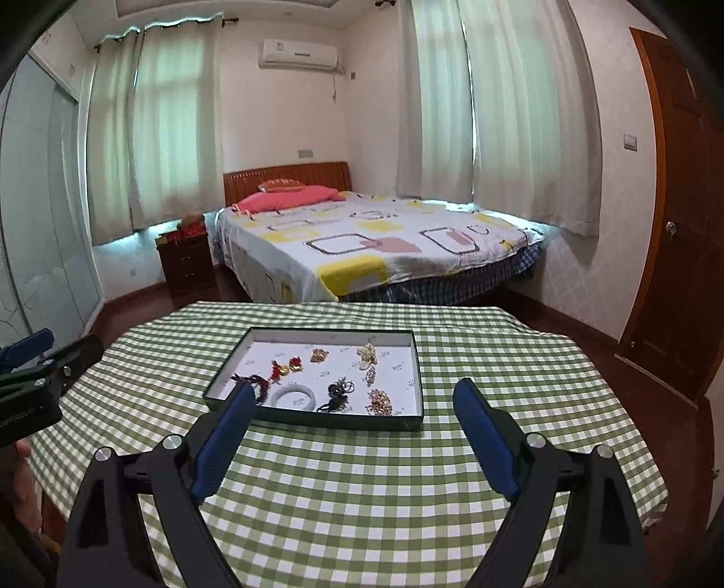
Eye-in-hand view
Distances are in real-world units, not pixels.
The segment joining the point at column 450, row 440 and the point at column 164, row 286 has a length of 110 inches.
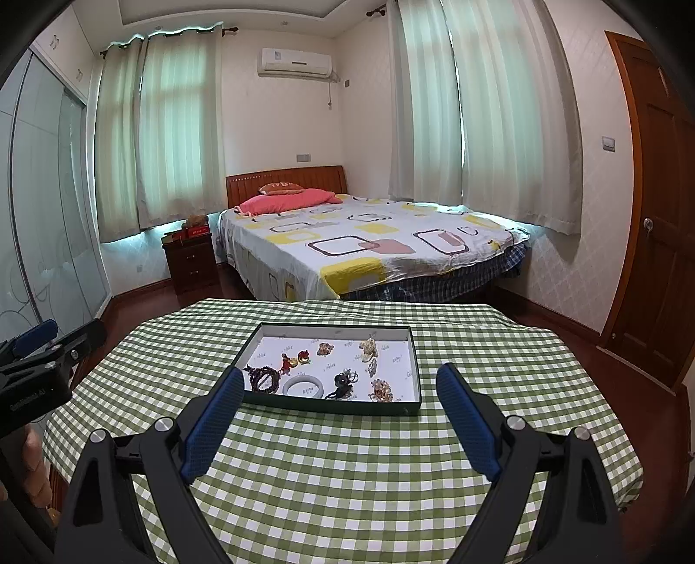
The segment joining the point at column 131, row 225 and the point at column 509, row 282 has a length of 125 inches.
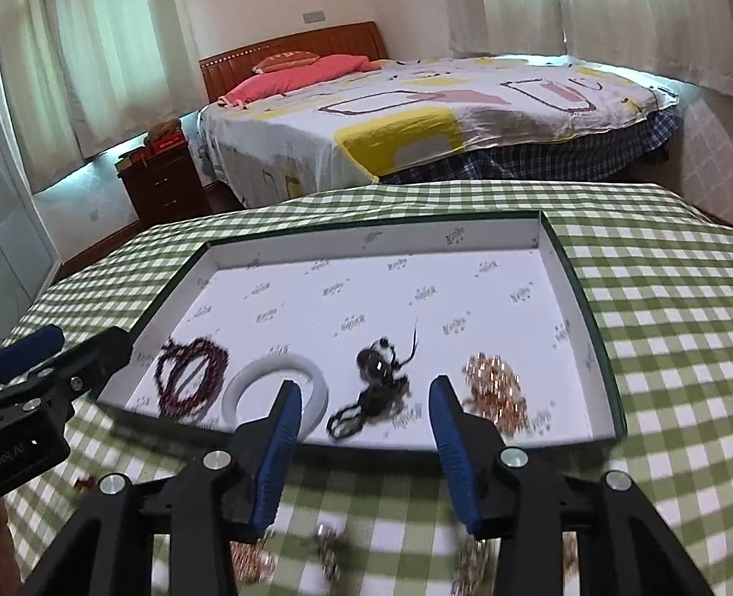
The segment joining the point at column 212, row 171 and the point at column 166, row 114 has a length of 21 inches.
